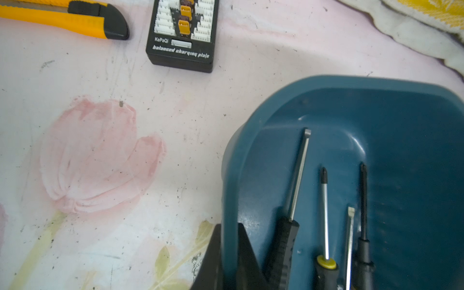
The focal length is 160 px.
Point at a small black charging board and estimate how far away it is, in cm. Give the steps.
Pixel: (184, 20)
Edge pixels: (149, 30), (215, 36)
Apparent span = √((215 − 149)² + (36 − 30)²) = 66 px
True span ≈ 6.6 cm
Depth = focal length × true span ÷ apparent span = 160 × 6.6 ÷ 66 = 16.0 cm
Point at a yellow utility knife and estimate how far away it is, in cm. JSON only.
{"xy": [92, 18], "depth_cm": 16.1}
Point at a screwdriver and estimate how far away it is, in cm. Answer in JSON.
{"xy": [278, 265], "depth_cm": 14.0}
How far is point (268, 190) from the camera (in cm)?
14.7
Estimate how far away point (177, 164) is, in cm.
16.4
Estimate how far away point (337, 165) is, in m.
0.158
